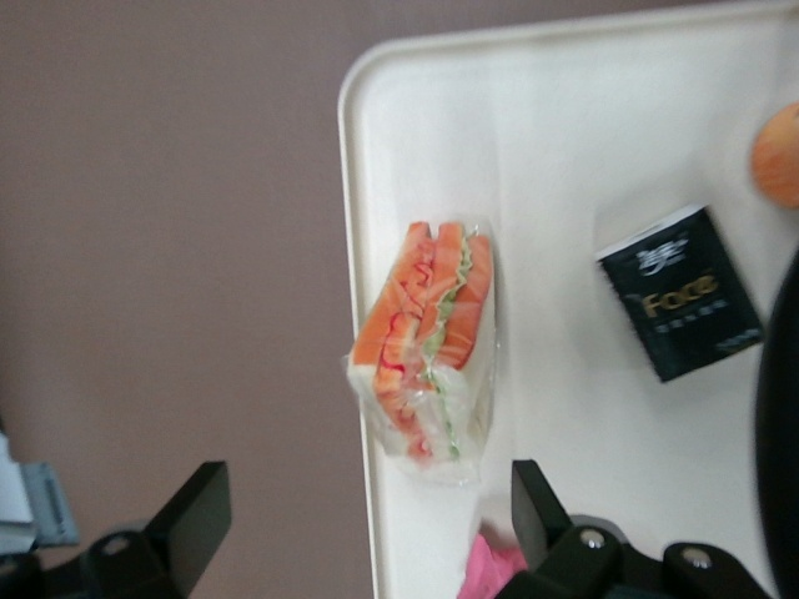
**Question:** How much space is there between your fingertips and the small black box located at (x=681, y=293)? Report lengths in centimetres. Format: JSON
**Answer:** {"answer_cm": 17}

